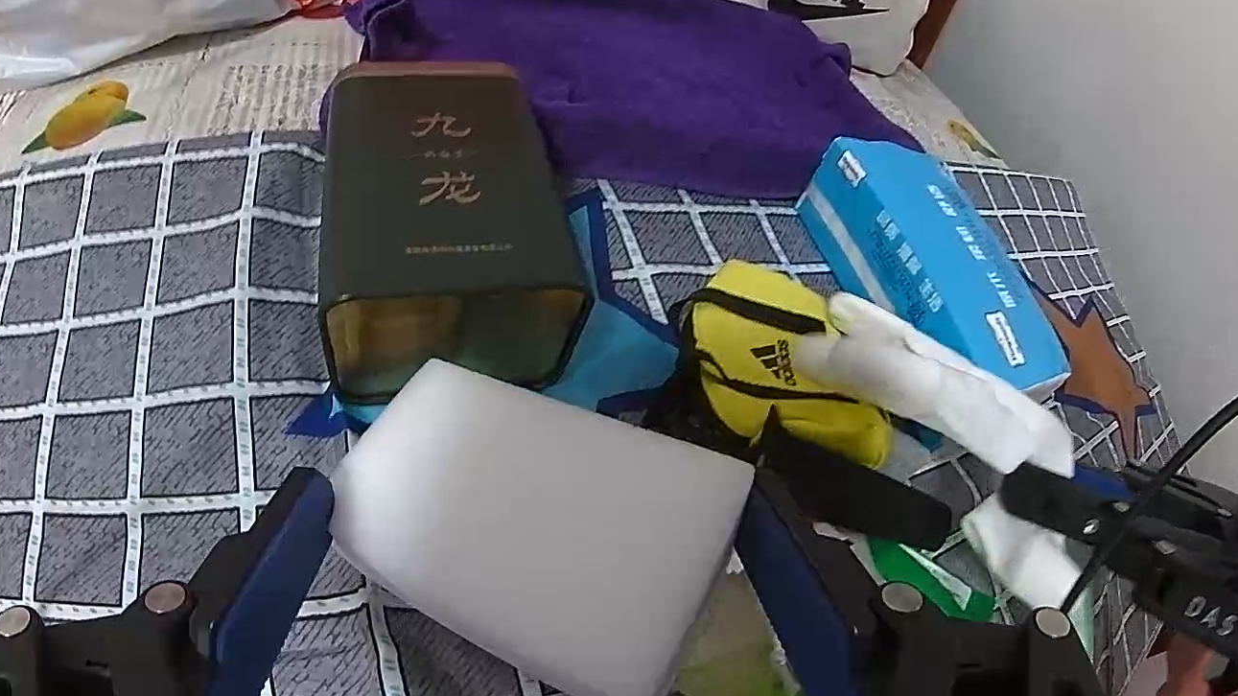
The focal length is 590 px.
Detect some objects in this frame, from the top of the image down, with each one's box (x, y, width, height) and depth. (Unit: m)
1. dark green tin box: [318, 62, 274, 341]; 0.169 m
2. blue box: [798, 138, 270, 264]; 0.232 m
3. blue star: [286, 188, 392, 249]; 0.228 m
4. yellow adidas bag: [681, 261, 212, 207]; 0.219 m

